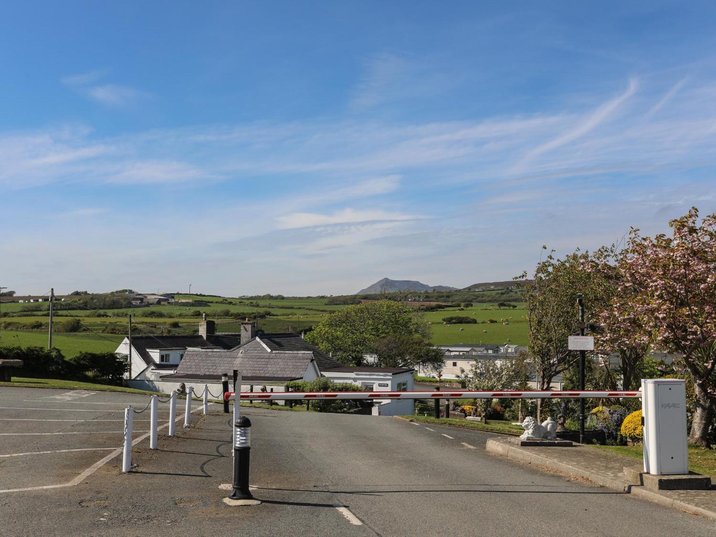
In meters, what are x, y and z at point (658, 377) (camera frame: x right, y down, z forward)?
(16.36, 5.92, 34.62)

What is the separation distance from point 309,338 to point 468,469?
6645 cm

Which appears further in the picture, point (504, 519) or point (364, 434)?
point (364, 434)

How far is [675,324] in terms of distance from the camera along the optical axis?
52.6ft

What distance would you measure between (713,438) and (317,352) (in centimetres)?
4026

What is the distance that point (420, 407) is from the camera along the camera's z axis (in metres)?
50.4

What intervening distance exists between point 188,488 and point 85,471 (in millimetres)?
1926

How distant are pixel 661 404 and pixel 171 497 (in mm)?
6752

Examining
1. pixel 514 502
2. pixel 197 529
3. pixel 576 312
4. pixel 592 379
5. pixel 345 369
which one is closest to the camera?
pixel 197 529

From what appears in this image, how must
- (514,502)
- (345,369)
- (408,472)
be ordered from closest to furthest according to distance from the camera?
(514,502) → (408,472) → (345,369)

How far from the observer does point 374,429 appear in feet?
61.0

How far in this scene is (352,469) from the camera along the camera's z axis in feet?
34.8

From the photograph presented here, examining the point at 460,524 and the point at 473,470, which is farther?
the point at 473,470

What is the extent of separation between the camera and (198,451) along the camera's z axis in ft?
39.6

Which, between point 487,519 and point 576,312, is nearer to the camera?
point 487,519

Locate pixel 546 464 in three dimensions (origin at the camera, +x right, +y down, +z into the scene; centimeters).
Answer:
(328, 342, 1109)

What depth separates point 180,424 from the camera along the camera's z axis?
662 inches

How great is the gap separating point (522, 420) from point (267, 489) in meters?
22.4

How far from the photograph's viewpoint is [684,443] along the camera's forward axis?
896 cm

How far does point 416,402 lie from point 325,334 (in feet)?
79.5

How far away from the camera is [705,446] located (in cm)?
1592

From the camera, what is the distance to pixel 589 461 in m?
10.8

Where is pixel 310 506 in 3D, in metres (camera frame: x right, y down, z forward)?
(-0.58, 2.90, 7.75)
